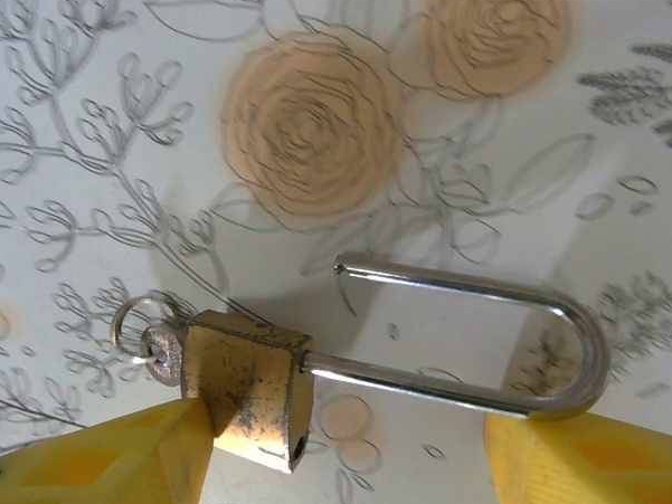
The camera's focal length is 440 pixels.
the key at (163, 358) z distance from camera: 0.107 meters
the padlock at (249, 402) distance from viewpoint: 0.092 meters
the spot at pixel (125, 79) depth: 0.098 meters
estimated depth of the spot at pixel (457, 414): 0.096 meters
